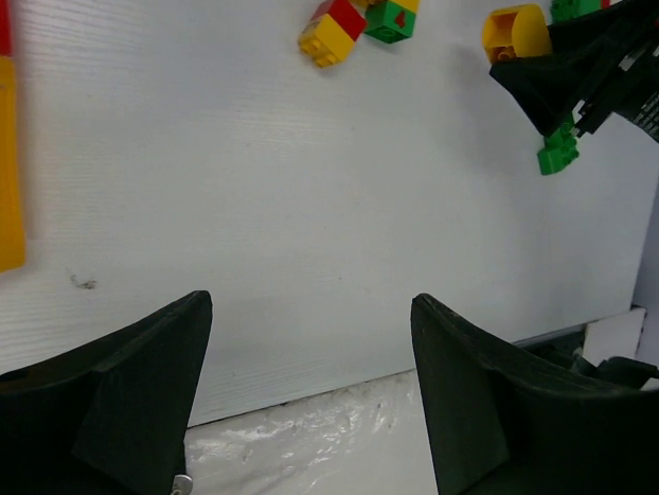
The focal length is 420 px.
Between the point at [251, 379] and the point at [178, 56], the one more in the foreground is the point at [178, 56].
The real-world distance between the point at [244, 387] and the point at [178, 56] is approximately 277 millimeters.
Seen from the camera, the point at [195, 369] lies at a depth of 131 millimeters.
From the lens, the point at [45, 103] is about 258 millimeters away.
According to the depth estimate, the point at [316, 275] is 386 millimeters from the camera.
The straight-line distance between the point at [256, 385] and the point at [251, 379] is 8 millimeters.
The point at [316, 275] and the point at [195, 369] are 257 millimeters apart.
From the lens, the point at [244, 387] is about 374 millimeters away.
